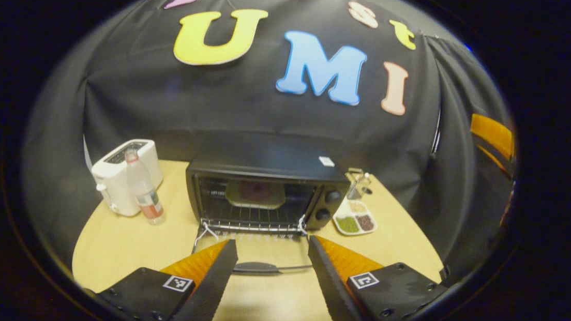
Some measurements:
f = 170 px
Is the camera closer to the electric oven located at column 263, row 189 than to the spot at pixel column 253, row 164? No
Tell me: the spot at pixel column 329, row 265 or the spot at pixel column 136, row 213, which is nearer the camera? Looks like the spot at pixel column 329, row 265.
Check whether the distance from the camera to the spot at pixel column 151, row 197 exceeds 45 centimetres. No
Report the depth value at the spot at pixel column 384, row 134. Roughly 71.0 centimetres.
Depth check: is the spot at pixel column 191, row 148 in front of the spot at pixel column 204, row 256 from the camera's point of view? No
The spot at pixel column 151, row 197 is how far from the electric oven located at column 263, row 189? Just about 28.9 centimetres.
